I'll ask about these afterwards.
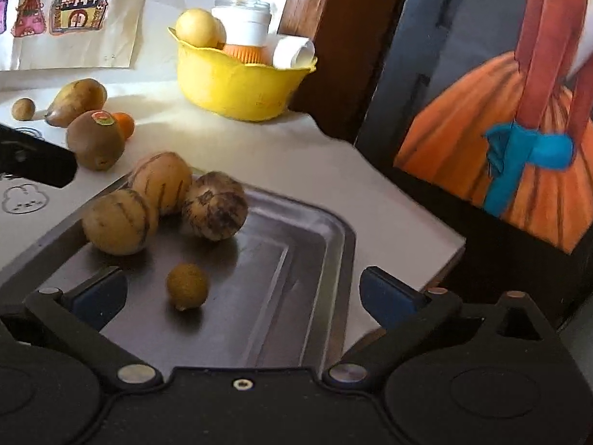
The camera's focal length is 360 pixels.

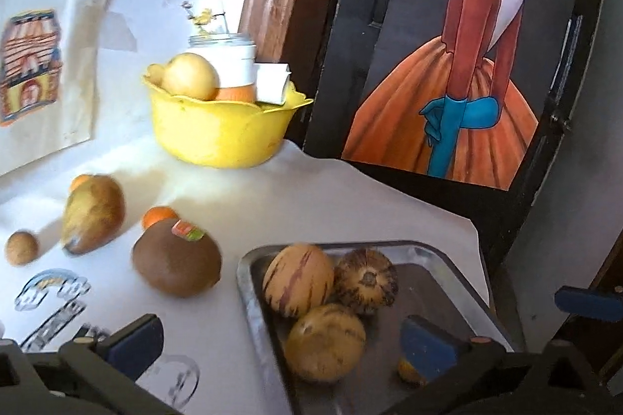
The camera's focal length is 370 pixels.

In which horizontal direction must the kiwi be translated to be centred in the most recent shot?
Right
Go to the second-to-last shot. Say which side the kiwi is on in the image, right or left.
Left
